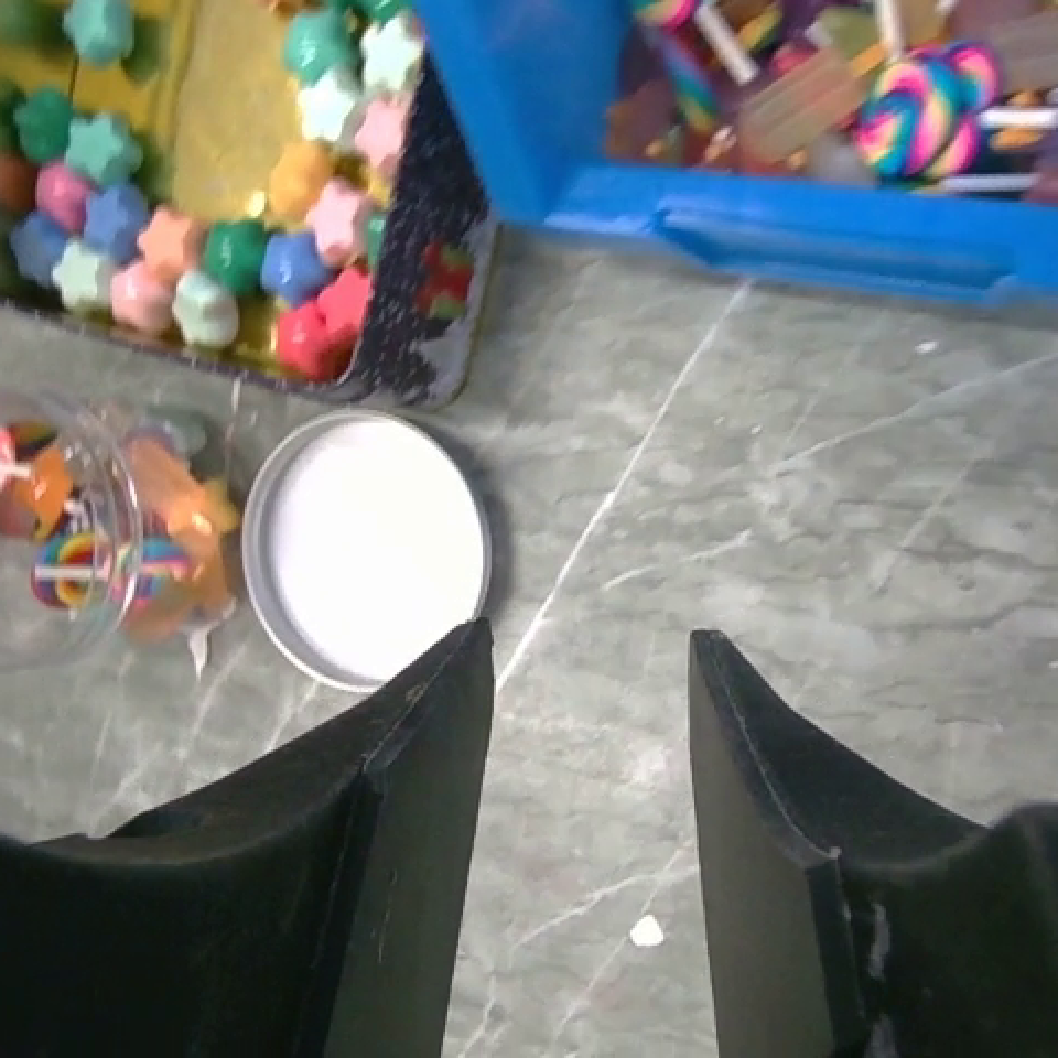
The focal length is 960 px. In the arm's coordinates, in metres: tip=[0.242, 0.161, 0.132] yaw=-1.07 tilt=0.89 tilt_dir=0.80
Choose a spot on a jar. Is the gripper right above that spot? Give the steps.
Jar: pixel (65, 527)
Spot straight below the gripper: (758, 579)
Error right in the image ≈ -0.207 m
Error up in the image ≈ 0.014 m
Image right, in the arm's axes = (cos(yaw), sin(yaw)) = (cos(-1.07), sin(-1.07)) = (0.480, -0.877)
Image up, in the arm's axes = (-sin(yaw), cos(yaw)) = (0.877, 0.480)
Move = error right · image right + error up · image up = -0.207 · (0.480, -0.877) + 0.014 · (0.877, 0.480) = (-0.087, 0.188) m
Goal = tip + move = (0.242, 0.161) + (-0.087, 0.188) = (0.155, 0.349) m
Length of the move = √((-0.087)² + 0.188²) = 0.207 m
Lined up (within 0.02 m)? 0.207 ≥ 0.02, so no
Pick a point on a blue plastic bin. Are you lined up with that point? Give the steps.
Blue plastic bin: pixel (525, 54)
Spot straight below the gripper: (758, 579)
Error right in the image ≈ -0.028 m
Error up in the image ≈ 0.112 m
Image right, in the arm's axes = (cos(yaw), sin(yaw)) = (cos(-1.07), sin(-1.07)) = (0.480, -0.877)
Image up, in the arm's axes = (-sin(yaw), cos(yaw)) = (0.877, 0.480)
Move = error right · image right + error up · image up = -0.028 · (0.480, -0.877) + 0.112 · (0.877, 0.480) = (0.085, 0.078) m
Goal = tip + move = (0.242, 0.161) + (0.085, 0.078) = (0.327, 0.239) m
Length of the move = √(0.085² + 0.078²) = 0.115 m
Lined up (within 0.02 m)? 0.115 ≥ 0.02, so no
